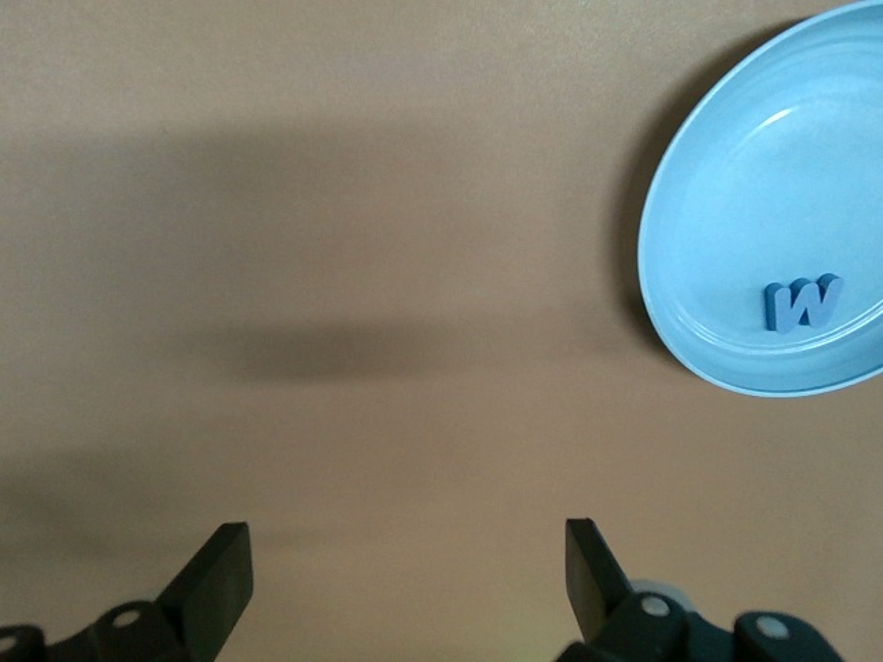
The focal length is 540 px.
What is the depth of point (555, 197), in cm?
27.6
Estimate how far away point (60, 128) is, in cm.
25.4
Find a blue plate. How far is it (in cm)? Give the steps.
Pixel: (762, 240)
Endpoints: (760, 48), (760, 395)
Size in the image = 395 - 48 = 347 px
Real size ≈ 18.1 cm
Depth = focal length × real size / size in the image = 540 × 18.1 / 347 = 28.2 cm
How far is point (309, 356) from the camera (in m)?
0.309
